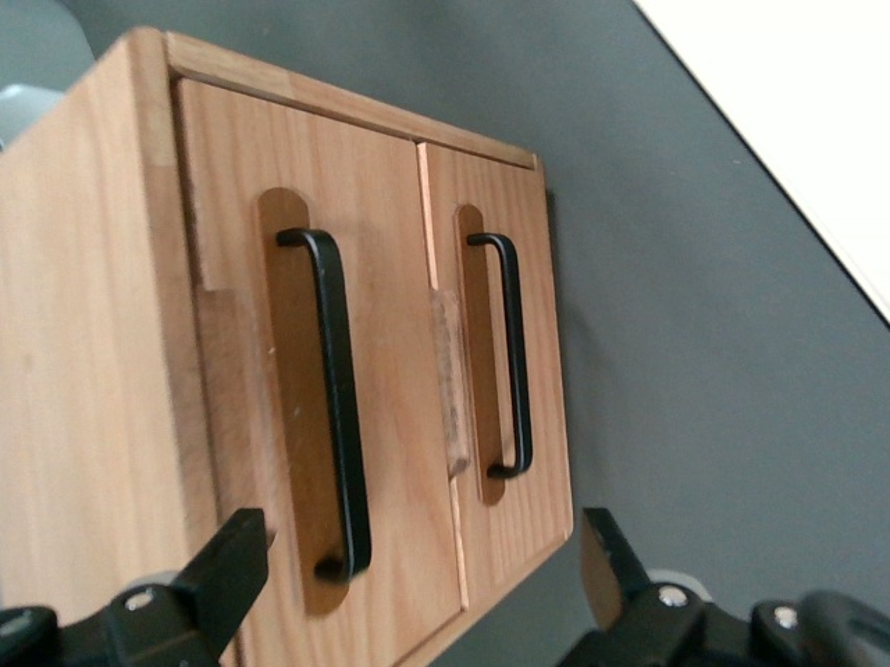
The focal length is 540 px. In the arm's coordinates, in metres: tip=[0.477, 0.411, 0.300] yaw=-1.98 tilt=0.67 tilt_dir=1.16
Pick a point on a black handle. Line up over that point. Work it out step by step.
Black handle: pixel (335, 570)
Spot straight below the gripper: (700, 359)
Offset right in the image: about -0.083 m
Offset up in the image: about -0.063 m
Image right, in the arm's axes = (cos(yaw), sin(yaw)) = (cos(-1.98), sin(-1.98)) = (-0.398, -0.917)
Image up, in the arm's axes = (-sin(yaw), cos(yaw)) = (0.917, -0.398)
Move = offset right * image right + offset up * image up = -0.083 * (-0.398, -0.917) + (-0.063) * (0.917, -0.398) = (-0.025, 0.101) m
Target = tip + move = (0.477, 0.411) + (-0.025, 0.101) = (0.452, 0.512) m
Distance to move = sqrt((-0.025)^2 + 0.101^2) = 0.104 m
Lined up before the move (within 0.02 m)? 0.104 >= 0.02, so no
